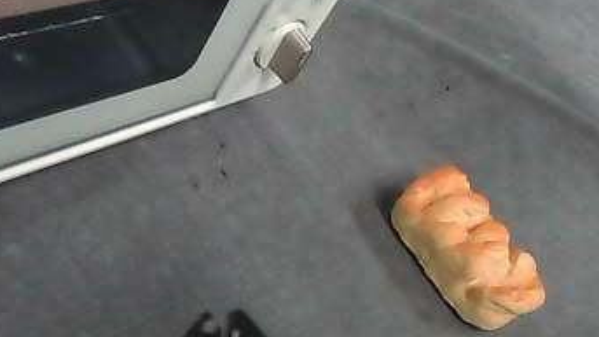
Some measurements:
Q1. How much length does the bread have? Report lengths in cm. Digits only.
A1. 10.3

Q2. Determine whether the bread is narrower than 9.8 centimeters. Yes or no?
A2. yes

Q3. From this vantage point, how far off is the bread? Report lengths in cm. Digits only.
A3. 48.8

